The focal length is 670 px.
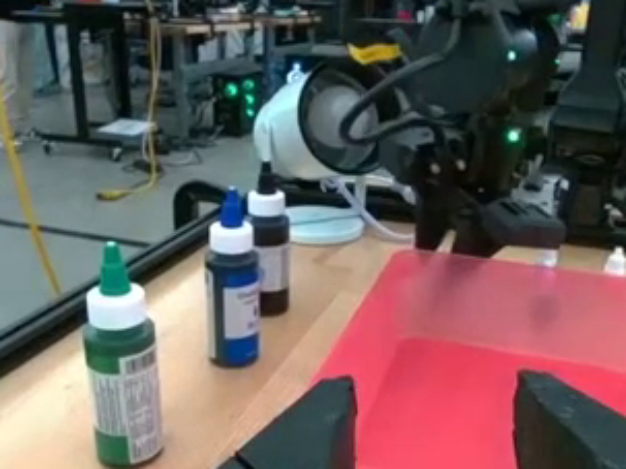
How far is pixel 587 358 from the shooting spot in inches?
17.45

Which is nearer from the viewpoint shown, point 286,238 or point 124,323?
point 124,323

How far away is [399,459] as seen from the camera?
0.357 meters

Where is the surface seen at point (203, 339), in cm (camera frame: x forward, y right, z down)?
(48.7, -7.8, 7.6)

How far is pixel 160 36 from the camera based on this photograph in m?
3.580

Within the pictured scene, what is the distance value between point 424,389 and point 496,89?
19.3 cm

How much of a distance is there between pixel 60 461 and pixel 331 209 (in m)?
0.448

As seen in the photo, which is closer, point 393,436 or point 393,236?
point 393,436

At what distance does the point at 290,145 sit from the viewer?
0.639 m

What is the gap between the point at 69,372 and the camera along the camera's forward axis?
44.2 centimetres

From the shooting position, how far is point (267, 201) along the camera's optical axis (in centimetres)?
49.9

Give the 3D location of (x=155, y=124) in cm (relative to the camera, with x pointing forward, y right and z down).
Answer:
(360.4, -81.0, -56.6)

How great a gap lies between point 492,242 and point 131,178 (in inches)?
127.98

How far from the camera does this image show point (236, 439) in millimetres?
375

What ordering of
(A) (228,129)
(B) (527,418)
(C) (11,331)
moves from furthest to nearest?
(A) (228,129) > (C) (11,331) > (B) (527,418)

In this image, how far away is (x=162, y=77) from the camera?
389.1 centimetres

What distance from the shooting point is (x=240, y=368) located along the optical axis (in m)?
0.449

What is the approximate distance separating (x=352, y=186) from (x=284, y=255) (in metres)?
0.257

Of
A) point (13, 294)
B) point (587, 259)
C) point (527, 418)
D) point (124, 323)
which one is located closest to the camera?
point (527, 418)

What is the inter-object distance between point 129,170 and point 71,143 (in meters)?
0.741

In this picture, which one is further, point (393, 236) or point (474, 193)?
point (393, 236)

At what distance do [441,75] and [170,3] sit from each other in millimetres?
3467

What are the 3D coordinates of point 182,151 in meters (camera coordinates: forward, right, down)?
(3.854, -0.720, -0.458)
